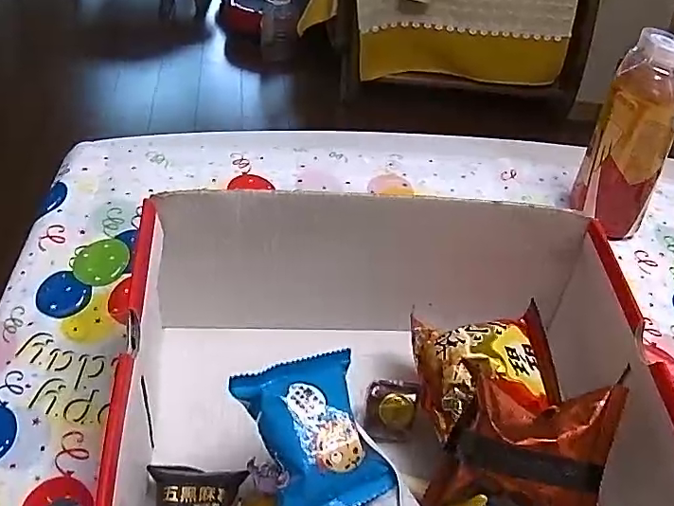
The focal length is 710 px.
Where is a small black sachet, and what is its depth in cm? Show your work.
Location: (195, 495)
Opposite edges: (155, 496), (236, 500)
Apparent span = sqrt((236 - 155)**2 + (500 - 496)**2) = 81 px
True span ~ 4.2 cm
Depth = focal length * true span / apparent span = 710 * 4.2 / 81 = 36.8 cm
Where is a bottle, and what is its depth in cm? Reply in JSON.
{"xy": [631, 135], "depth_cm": 51.4}
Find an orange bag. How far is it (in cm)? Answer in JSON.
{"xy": [528, 438], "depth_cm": 34.1}
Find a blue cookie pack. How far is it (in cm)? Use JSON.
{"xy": [313, 438], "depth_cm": 33.4}
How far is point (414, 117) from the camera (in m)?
2.096
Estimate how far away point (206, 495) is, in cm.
35.6
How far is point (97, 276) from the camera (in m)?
0.508
